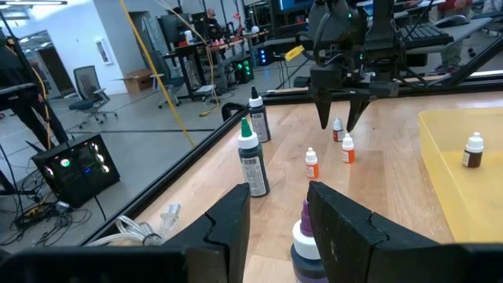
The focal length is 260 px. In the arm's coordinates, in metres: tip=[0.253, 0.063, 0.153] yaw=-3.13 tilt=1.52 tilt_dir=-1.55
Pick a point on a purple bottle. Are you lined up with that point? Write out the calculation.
Purple bottle: pixel (304, 245)
Going straight down, the gripper lands: below the picture
Error right in the picture ≈ 0.014 m
Error up in the picture ≈ 0.068 m
Picture right, in the arm's axes = (cos(yaw), sin(yaw)) = (cos(-3.13), sin(-3.13)) = (-1.000, -0.012)
Picture up, in the arm's axes = (-sin(yaw), cos(yaw)) = (0.012, -1.000)
Move = error right × picture right + error up × picture up = 0.014 × (-1.000, -0.012) + 0.068 × (0.012, -1.000) = (-0.013, -0.068) m
New position = tip + move = (0.253, 0.063) + (-0.013, -0.068) = (0.240, -0.005) m
Distance to move = √((-0.013)² + (-0.068)²) = 0.069 m
Lined up (within 0.02 m)? 0.069 ≥ 0.02, so no
